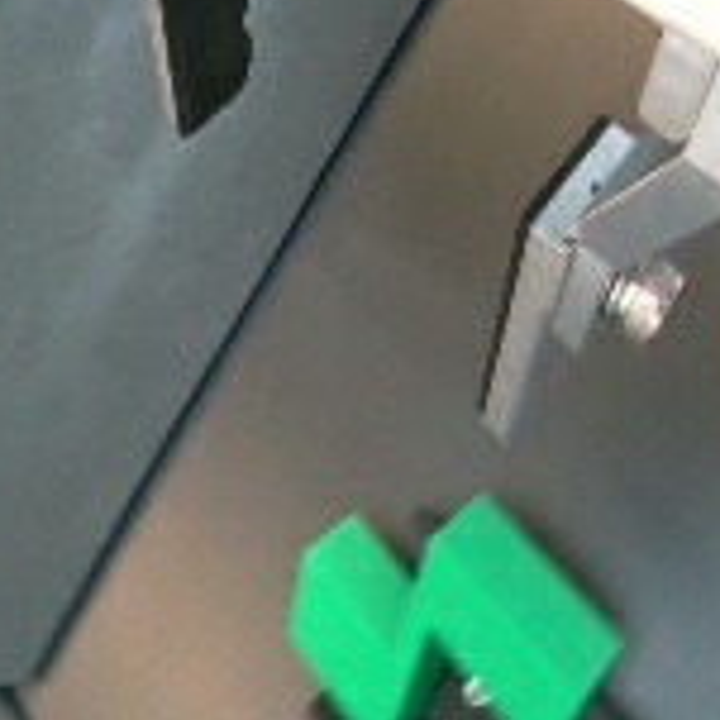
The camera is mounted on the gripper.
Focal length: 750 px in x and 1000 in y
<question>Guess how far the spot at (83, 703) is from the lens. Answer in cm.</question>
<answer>40.8 cm</answer>
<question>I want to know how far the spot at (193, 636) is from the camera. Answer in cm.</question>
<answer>39.1 cm</answer>
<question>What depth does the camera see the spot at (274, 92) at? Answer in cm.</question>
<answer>39.5 cm</answer>
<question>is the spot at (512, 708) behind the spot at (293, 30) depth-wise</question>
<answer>no</answer>
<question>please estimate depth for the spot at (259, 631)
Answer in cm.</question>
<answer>37.7 cm</answer>
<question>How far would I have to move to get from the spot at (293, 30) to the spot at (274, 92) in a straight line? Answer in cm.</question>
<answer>2.6 cm</answer>
